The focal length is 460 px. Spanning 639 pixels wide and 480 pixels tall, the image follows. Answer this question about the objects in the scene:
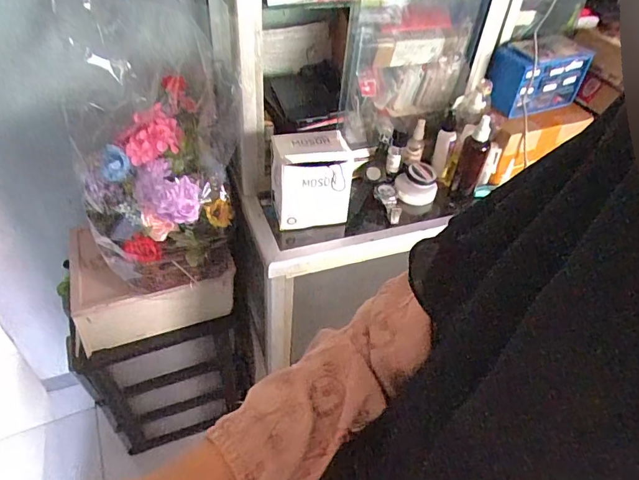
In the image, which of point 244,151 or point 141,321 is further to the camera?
point 141,321

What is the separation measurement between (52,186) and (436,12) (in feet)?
2.84

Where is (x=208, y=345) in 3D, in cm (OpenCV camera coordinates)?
(-28.1, 26.7, 115.5)

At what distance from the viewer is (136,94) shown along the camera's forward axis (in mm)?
894

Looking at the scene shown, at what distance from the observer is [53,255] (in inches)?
44.55

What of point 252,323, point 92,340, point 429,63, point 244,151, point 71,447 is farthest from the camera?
point 71,447

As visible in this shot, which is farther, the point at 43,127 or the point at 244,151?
the point at 43,127

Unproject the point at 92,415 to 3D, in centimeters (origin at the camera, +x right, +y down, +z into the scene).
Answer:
(-67.5, 52.3, 135.9)

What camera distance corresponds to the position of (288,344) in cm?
91.2

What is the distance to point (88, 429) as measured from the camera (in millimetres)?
1341

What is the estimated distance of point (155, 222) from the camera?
80.5cm

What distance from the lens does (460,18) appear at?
80.5 centimetres

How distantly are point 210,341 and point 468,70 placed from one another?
0.85m

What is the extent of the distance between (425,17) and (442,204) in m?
0.34

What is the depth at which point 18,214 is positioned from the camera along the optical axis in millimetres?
1026

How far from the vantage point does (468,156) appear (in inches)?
33.64

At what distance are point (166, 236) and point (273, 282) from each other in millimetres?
215

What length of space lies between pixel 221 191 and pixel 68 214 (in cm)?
44.3

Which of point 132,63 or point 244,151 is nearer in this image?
point 244,151

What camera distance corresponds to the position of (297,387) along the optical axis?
1.207 feet

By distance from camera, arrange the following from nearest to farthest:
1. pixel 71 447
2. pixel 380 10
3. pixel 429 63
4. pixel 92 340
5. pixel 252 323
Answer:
pixel 429 63, pixel 92 340, pixel 252 323, pixel 71 447, pixel 380 10

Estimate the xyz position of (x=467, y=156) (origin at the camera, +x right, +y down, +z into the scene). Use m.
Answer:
(0.278, -0.157, 0.856)

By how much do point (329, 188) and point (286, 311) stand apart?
0.25 metres
